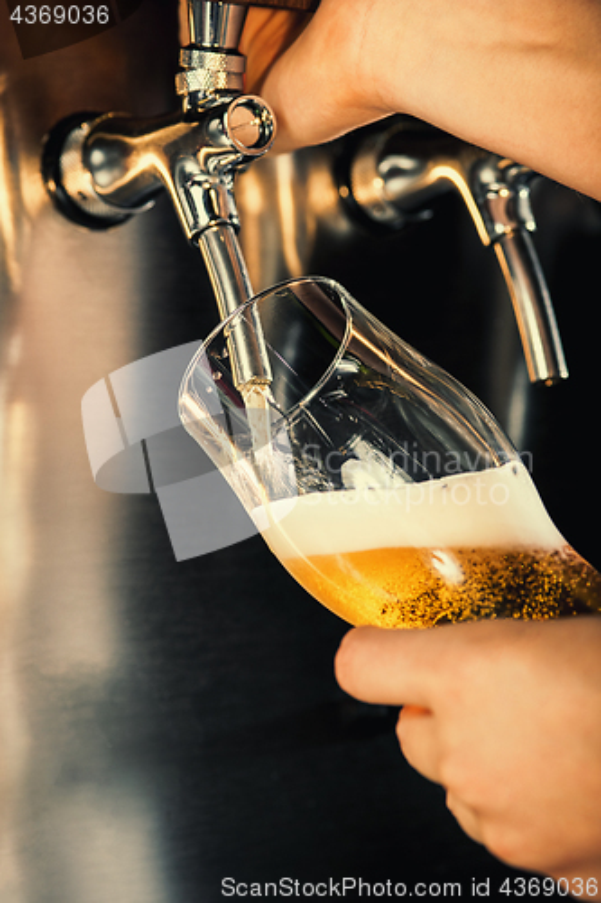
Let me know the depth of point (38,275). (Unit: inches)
18.4 in
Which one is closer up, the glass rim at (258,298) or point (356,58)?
The glass rim at (258,298)
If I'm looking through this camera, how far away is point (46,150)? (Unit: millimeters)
458 mm
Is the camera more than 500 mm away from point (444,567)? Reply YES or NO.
NO
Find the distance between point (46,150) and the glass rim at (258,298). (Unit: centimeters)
15.2 cm
